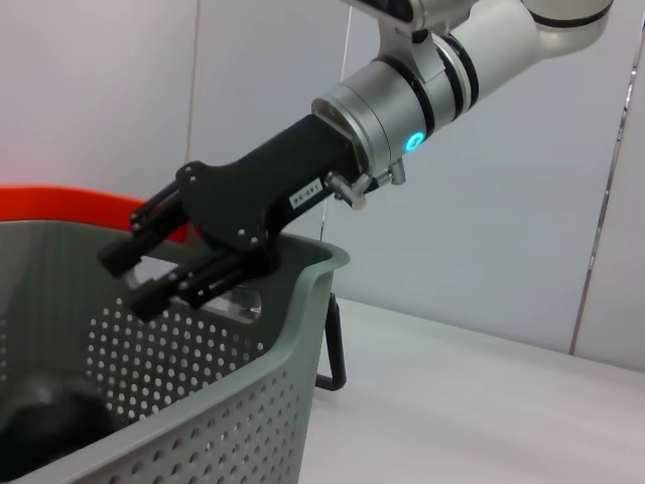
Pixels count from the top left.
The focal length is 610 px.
Q: what is distance between the point at x=485, y=373 and the point at x=250, y=332
Give it in cm. Digits only.
A: 40.5
Q: what is distance between the point at x=390, y=79 and the point at x=166, y=329
Give it in cm. Digits only.
A: 22.6
Q: what is distance between the point at x=298, y=442 and the point at x=186, y=47
Give it in cm. Digits only.
A: 38.7
Q: Seen from the camera, which is farther off, the point at x=250, y=332 or the point at x=298, y=442?
A: point at x=250, y=332
Q: Where along the depth axis is the point at x=18, y=80, counting from the camera, in cm? Digits only.
A: 42.7
Q: Camera-to-point at x=390, y=79 range, in cm? Digits only.
A: 36.4
Q: In terms of distance to the camera, which is greater: the point at x=186, y=47 or the point at x=166, y=329?
A: point at x=186, y=47
